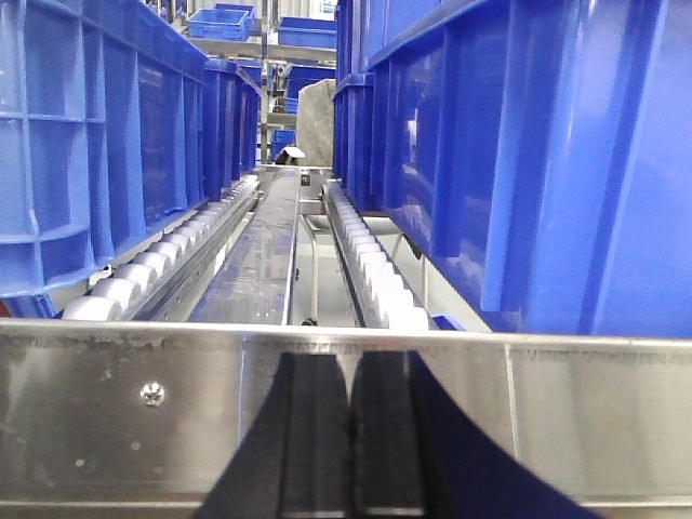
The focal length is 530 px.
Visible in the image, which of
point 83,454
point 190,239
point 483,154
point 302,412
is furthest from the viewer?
point 190,239

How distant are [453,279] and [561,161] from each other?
0.411ft

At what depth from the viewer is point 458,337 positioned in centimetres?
21.7

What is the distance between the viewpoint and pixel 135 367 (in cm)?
20.4

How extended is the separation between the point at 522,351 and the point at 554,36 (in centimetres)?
13.2

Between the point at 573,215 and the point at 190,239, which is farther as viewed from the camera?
the point at 190,239

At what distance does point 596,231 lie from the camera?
0.791ft

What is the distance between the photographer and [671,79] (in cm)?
22.0

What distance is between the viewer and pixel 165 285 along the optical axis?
38.5cm

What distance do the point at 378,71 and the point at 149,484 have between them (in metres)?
0.53

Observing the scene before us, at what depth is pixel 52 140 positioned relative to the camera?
0.27 metres

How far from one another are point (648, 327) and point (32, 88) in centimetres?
30.7

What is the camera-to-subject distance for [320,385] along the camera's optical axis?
0.304 ft

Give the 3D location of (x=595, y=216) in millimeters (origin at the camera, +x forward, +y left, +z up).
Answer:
(239, -111, 11)

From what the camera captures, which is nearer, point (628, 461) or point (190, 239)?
point (628, 461)

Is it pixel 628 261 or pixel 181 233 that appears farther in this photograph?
pixel 181 233

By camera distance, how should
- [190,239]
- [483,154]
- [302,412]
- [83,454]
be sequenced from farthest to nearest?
[190,239] → [483,154] → [83,454] → [302,412]

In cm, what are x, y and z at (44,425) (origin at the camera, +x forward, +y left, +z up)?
(20.0, 11.0, -6.8)

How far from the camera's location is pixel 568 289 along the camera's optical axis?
0.810 ft

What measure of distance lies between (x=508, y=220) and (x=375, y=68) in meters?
0.42

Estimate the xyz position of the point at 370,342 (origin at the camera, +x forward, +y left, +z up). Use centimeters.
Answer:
(21.8, -1.1, -4.1)

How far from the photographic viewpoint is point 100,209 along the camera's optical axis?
0.32m

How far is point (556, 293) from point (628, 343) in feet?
0.13
